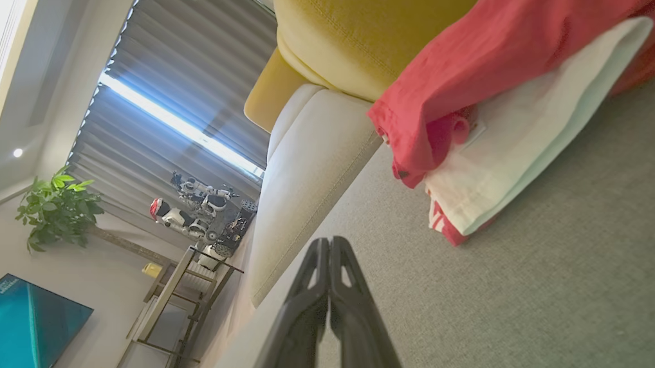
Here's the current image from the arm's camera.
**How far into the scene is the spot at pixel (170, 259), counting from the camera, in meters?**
3.33

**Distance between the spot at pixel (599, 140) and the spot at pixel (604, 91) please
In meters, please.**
0.03

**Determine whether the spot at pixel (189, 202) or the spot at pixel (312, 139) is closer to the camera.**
spot at pixel (312, 139)

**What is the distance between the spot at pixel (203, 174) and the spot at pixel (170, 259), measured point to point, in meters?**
1.10

